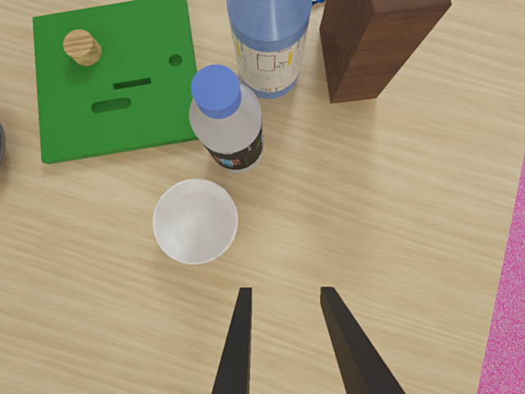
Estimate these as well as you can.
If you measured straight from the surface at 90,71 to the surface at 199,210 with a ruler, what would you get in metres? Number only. 0.19
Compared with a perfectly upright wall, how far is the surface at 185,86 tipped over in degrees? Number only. 90
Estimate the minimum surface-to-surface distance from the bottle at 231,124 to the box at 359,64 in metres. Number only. 0.08
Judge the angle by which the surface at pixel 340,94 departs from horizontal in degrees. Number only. 90
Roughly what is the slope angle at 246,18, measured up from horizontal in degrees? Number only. 53
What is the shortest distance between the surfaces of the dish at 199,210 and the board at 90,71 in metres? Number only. 0.05
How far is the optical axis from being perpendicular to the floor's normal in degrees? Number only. 83
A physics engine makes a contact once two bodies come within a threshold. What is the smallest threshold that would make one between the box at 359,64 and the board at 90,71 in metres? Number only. 0.14
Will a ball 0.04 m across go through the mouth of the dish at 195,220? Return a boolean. true
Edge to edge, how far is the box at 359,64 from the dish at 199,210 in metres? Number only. 0.14
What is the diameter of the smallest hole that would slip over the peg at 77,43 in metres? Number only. 0.03
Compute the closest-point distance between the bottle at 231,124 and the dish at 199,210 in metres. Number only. 0.02
